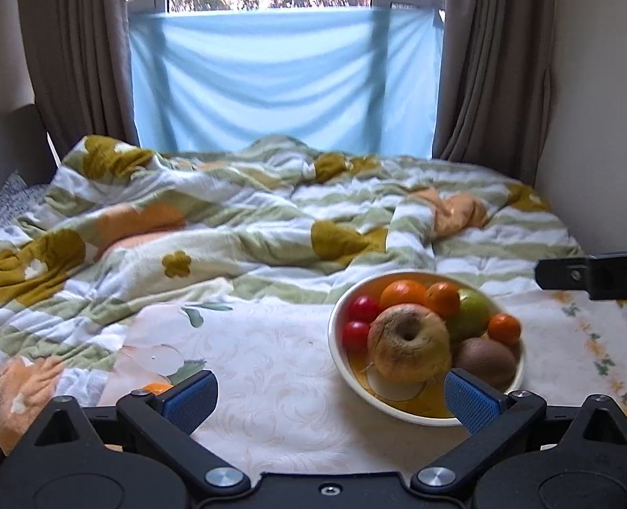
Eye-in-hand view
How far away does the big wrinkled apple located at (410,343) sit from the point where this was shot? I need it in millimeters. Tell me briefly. That's 277 mm.
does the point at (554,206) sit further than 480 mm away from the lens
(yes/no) Yes.
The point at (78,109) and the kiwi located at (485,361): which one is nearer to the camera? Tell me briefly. the kiwi located at (485,361)
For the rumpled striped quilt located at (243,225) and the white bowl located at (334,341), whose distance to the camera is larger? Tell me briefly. That would be the rumpled striped quilt.
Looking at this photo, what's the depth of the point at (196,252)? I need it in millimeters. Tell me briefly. About 729 mm from the camera.
